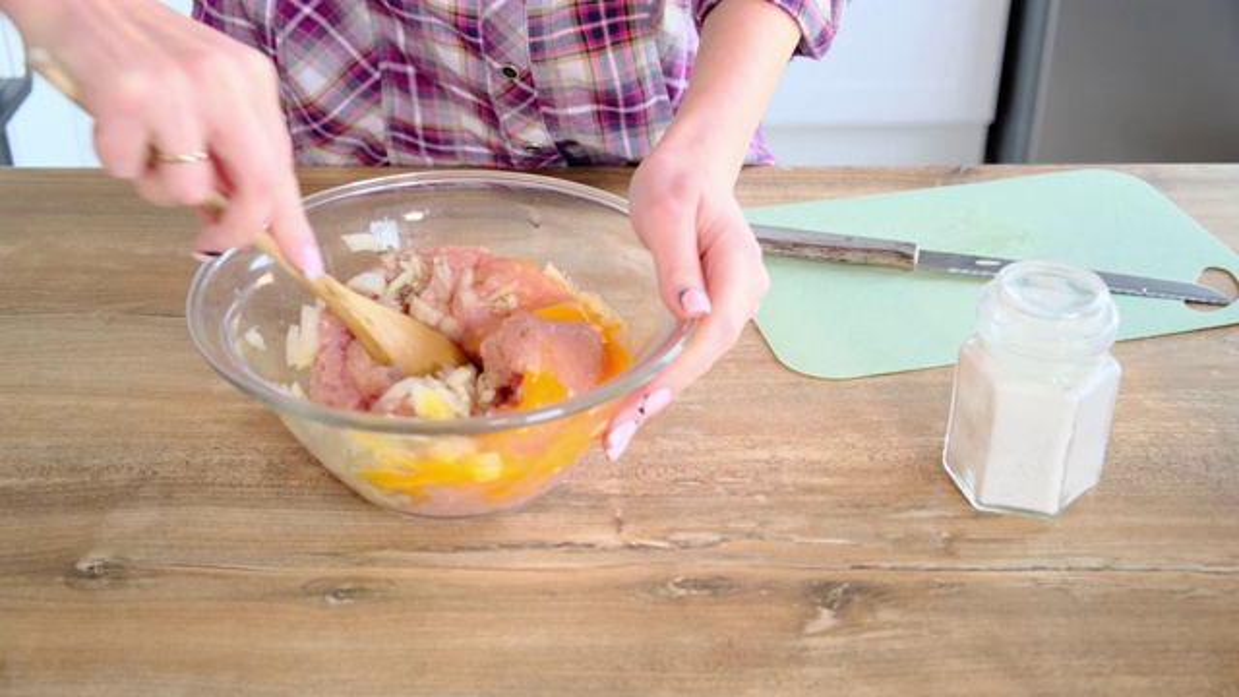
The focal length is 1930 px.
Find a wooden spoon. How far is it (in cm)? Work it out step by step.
Pixel: (337, 295)
Opposite edges: (28, 59), (438, 368)
Apparent size = √((438 − 28)² + (368 − 59)²) = 513 px
Physical size ≈ 23.6 cm
Distance from the camera = focal length × physical size / apparent size = 1930 × 23.6 / 513 = 88.8 cm
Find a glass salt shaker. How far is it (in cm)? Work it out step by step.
Pixel: (1034, 392)
Opposite edges: (1011, 512), (1059, 264)
Apparent size = √((1059 − 1011)² + (512 − 264)²) = 253 px
Physical size ≈ 11.3 cm
Distance from the camera = focal length × physical size / apparent size = 1930 × 11.3 / 253 = 86.2 cm
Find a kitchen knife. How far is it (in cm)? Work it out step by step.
Pixel: (949, 260)
Opposite edges: (755, 233), (1228, 299)
Apparent size = √((1228 − 755)² + (299 − 233)²) = 478 px
Physical size ≈ 26.6 cm
Distance from the camera = focal length × physical size / apparent size = 1930 × 26.6 / 478 = 107.4 cm
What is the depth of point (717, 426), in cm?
95.0
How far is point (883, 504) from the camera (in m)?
0.900
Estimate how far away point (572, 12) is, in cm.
113.0
